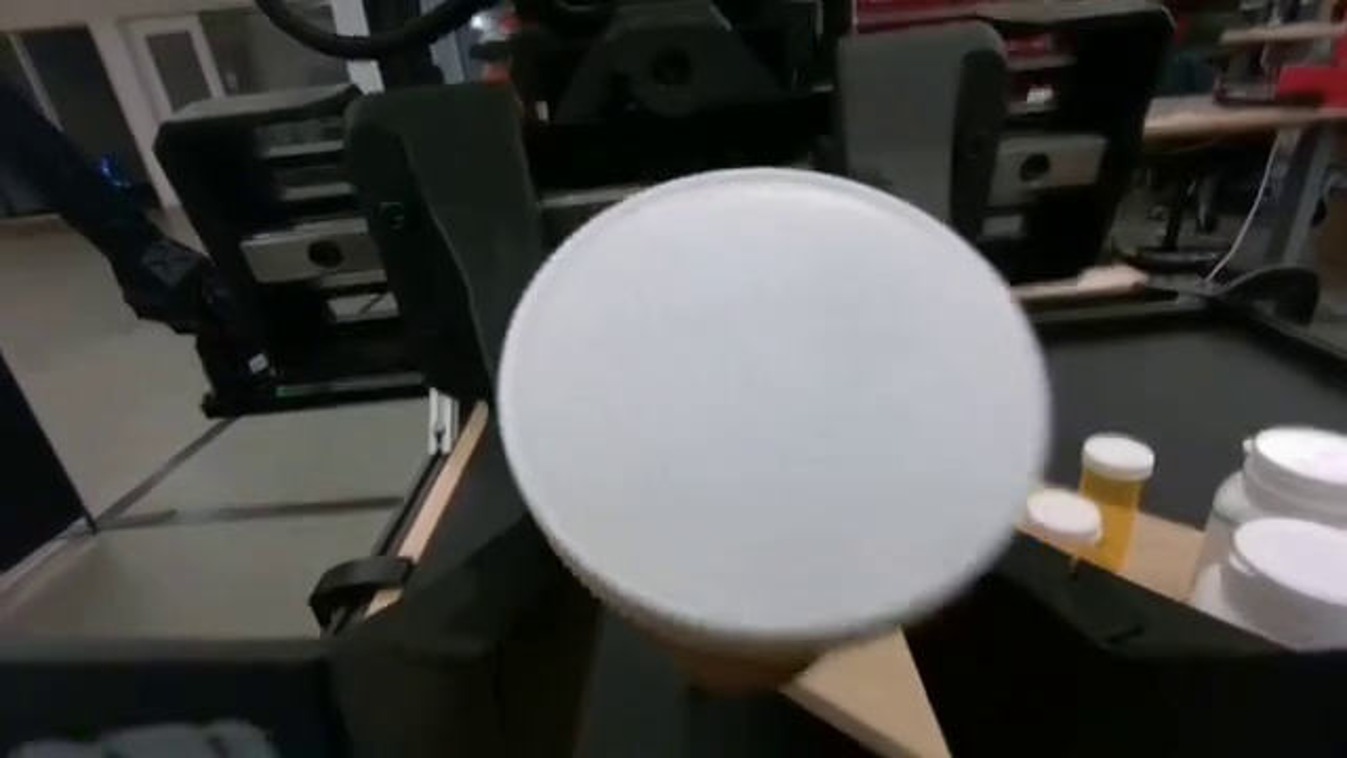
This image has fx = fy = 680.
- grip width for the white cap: 5 centimetres
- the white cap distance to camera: 6 centimetres
